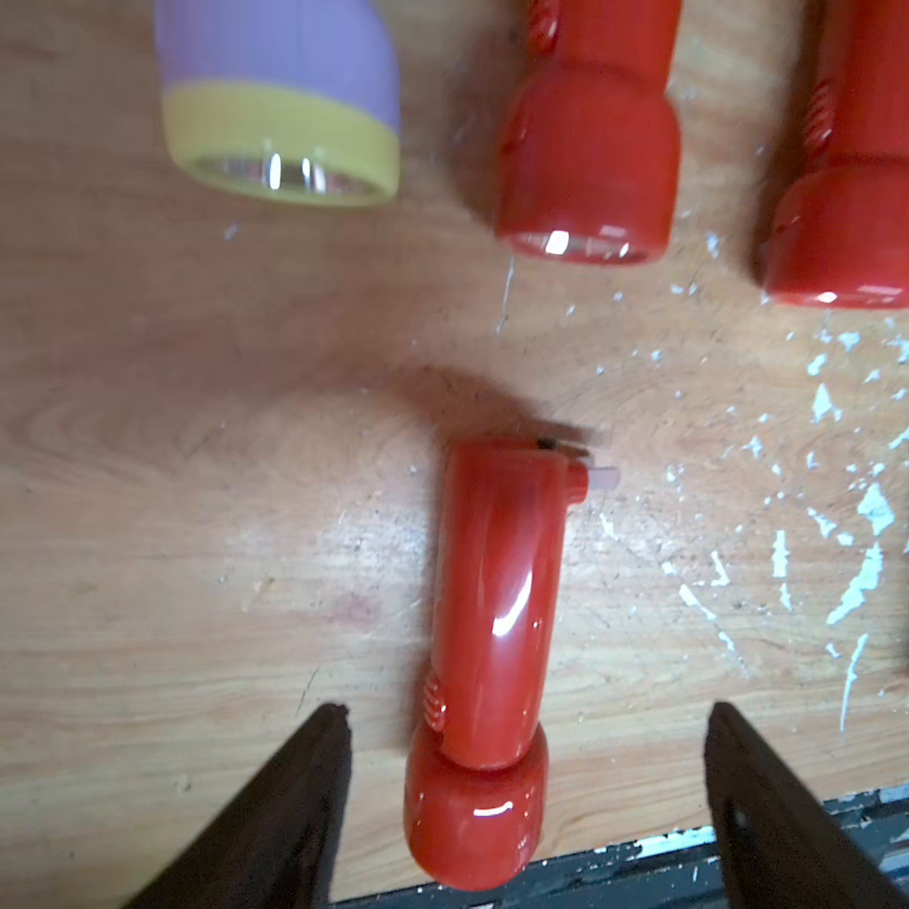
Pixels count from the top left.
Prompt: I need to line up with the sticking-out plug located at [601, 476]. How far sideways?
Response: right 1.1 inches

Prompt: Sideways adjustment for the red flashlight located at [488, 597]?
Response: left 0.4 inches

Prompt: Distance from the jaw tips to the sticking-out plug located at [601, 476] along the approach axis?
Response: roughly 3.5 inches

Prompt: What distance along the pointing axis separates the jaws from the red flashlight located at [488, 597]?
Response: roughly 1.7 inches

